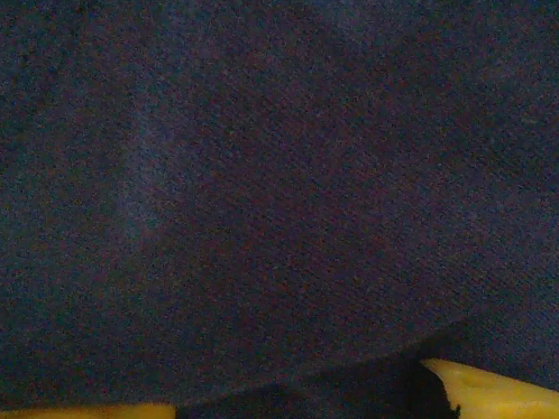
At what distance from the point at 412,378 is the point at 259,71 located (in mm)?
68

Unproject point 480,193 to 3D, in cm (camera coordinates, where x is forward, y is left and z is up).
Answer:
(8.2, -3.8, 0.3)

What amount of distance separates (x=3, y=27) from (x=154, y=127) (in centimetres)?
2.9

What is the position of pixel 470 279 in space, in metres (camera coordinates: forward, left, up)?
(0.082, -0.036, -0.013)

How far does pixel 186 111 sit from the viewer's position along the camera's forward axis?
7.7 cm

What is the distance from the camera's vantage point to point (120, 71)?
76 mm

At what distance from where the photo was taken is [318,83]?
3.07 inches

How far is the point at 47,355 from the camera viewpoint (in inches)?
3.12

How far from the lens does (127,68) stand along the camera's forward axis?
76 mm

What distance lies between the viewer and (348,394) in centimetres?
9.1

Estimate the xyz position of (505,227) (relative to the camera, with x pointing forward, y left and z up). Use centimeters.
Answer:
(8.3, -4.3, -0.4)

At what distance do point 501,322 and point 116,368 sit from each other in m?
0.074

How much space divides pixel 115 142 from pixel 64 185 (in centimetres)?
1.2

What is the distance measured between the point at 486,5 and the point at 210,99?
51 millimetres

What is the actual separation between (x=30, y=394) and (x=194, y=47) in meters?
0.069

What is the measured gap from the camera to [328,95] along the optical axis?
0.079 m

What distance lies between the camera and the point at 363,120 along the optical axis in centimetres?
8.0

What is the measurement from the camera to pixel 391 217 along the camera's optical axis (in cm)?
8.2
